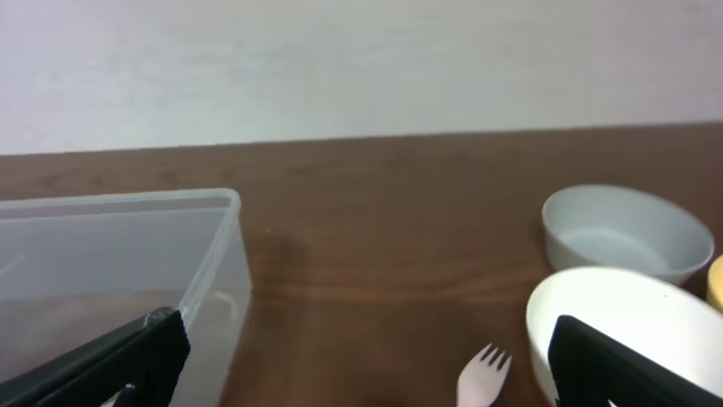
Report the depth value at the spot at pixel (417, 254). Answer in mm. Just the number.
373
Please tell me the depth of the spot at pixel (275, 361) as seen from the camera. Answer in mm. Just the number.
284
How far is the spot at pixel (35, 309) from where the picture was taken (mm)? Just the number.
347
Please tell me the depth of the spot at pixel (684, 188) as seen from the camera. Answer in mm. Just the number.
428
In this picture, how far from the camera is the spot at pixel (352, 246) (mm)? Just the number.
391
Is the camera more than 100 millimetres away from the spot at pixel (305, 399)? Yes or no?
Yes.
